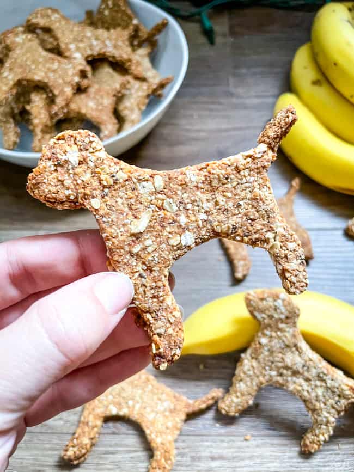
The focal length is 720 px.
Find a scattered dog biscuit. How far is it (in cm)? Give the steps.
Pixel: (171, 217)
Opposite edges: (27, 189), (297, 239)
Apparent size = sqrt((297 - 27)^2 + (239 - 189)^2) = 275 px
True size ≈ 8.4 cm
Depth = focal length * true size / apparent size = 720 * 8.4 / 275 = 22.0 cm
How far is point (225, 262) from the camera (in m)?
0.309
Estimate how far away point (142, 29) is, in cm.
32.3
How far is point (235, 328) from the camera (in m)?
0.288
